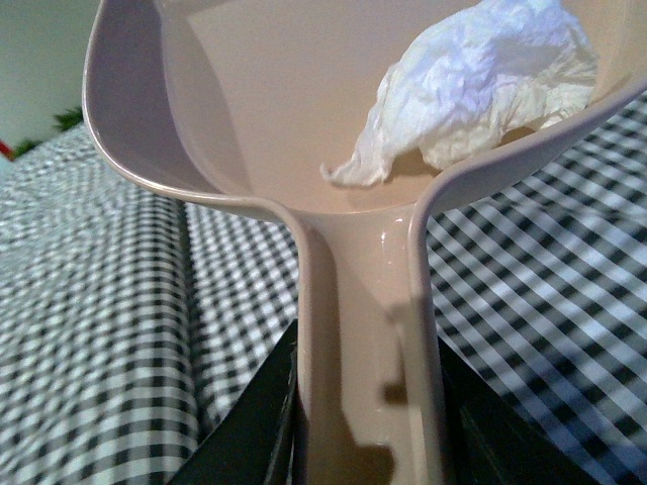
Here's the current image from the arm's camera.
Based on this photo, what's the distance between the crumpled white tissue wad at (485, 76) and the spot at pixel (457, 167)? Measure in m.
0.060 meters

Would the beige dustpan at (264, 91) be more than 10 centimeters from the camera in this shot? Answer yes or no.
Yes

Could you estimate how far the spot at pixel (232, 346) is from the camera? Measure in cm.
39.4 centimeters

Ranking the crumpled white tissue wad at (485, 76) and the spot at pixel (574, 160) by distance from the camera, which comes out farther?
The spot at pixel (574, 160)

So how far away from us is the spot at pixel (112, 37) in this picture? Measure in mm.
190 millimeters

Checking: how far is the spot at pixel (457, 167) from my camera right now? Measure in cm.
8.7 centimeters

